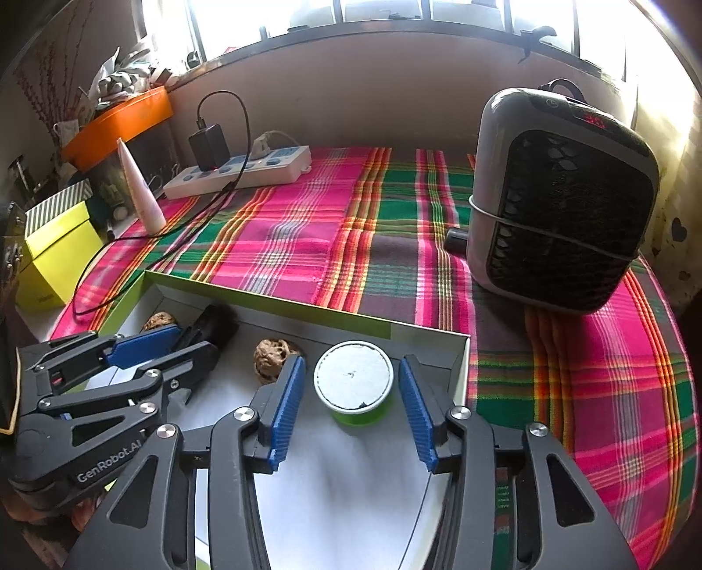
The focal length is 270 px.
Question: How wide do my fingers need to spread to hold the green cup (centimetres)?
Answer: 3.4 centimeters

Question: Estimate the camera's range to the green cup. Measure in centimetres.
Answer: 10.7 centimeters

